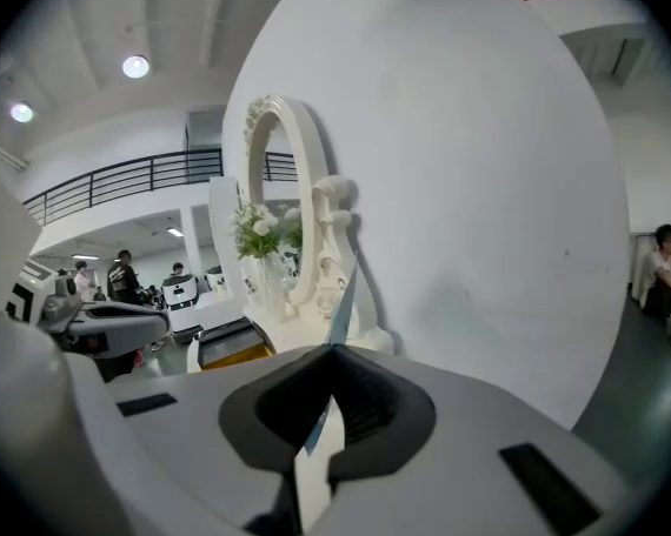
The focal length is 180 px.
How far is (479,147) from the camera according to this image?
0.449 ft

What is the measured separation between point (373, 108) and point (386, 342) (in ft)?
1.29

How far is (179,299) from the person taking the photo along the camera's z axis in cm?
214.2

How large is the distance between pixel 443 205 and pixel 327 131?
0.29 m

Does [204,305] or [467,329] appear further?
[204,305]

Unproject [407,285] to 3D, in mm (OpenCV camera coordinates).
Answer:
(114, 27, 267)

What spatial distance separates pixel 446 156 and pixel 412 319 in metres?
0.24

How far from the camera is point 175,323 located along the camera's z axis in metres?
2.11

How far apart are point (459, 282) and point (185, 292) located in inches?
124.44

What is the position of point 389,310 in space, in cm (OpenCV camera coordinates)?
(9.7, 7.9, 31.3)

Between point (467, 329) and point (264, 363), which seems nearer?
point (264, 363)

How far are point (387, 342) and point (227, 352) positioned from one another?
444 millimetres

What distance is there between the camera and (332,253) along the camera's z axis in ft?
1.05

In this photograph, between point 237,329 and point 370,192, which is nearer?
point 370,192

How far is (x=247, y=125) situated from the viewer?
1.600 ft

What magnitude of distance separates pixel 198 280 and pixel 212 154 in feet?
8.73

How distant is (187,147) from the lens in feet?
8.63

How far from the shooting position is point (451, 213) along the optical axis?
0.616ft

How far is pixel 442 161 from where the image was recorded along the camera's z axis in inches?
6.94

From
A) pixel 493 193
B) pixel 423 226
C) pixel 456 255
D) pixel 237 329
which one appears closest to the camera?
pixel 493 193

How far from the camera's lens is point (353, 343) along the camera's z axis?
13.01 inches

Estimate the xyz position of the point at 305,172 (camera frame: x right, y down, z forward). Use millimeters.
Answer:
(-57, -182, 308)

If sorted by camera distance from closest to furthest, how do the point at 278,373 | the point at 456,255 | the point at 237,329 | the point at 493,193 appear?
1. the point at 278,373
2. the point at 493,193
3. the point at 456,255
4. the point at 237,329
